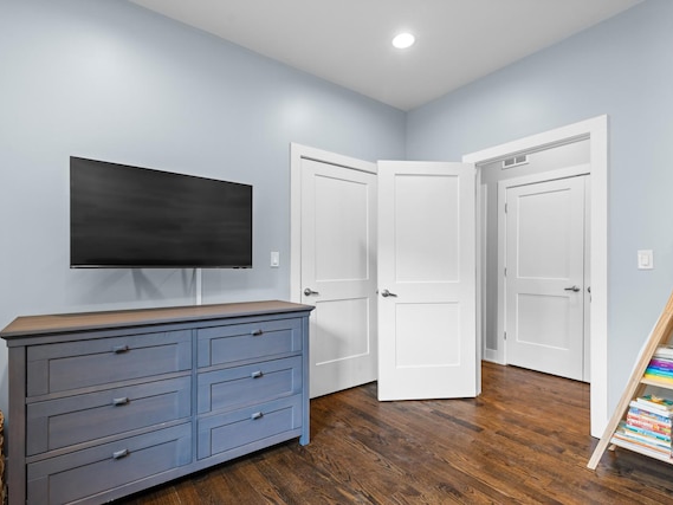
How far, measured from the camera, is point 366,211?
3.52 metres

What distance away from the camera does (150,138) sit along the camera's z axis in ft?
7.75

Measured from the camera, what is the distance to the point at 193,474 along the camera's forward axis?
2.04m

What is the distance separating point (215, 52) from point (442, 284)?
8.03 feet

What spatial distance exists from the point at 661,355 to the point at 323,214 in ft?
7.65

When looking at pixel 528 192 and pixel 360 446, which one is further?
pixel 528 192

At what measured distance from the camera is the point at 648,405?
6.49 ft

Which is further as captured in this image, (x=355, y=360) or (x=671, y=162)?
(x=355, y=360)

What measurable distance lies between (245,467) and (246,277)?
3.93 feet

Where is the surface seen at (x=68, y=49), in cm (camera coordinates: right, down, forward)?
(-147, -112, 209)

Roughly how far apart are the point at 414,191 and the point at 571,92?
4.13 ft

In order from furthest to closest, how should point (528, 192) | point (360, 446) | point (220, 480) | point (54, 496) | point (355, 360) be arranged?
point (528, 192), point (355, 360), point (360, 446), point (220, 480), point (54, 496)

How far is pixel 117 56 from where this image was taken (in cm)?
225

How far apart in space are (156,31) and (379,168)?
71.1 inches

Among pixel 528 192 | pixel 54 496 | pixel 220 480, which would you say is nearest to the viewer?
pixel 54 496

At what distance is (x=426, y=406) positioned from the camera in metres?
3.02

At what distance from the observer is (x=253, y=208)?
2.80m

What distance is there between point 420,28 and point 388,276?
1.81 metres

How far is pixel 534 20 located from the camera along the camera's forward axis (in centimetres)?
250

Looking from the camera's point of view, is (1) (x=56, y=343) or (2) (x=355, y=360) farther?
(2) (x=355, y=360)

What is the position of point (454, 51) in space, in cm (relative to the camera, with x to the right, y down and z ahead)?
(88, -150, 285)

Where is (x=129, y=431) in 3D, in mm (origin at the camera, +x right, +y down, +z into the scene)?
(-950, 820, 1752)

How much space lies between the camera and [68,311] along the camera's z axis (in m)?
2.07
